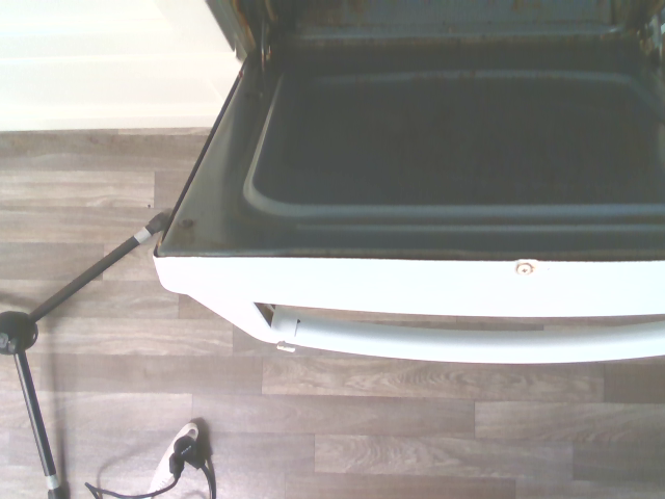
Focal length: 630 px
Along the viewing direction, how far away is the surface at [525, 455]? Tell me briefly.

That's 1.081 m.

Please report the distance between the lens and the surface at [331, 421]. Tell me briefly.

The camera is 1.107 m from the surface at [331, 421].

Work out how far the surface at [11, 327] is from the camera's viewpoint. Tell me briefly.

The depth is 1.035 m.

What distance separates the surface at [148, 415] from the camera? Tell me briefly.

1.127 m, roughly.

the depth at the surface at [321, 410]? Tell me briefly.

The surface at [321, 410] sits about 1.109 m away.

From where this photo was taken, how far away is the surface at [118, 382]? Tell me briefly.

Looks like 1.133 m.

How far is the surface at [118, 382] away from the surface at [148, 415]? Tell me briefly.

roughly 0.079 m

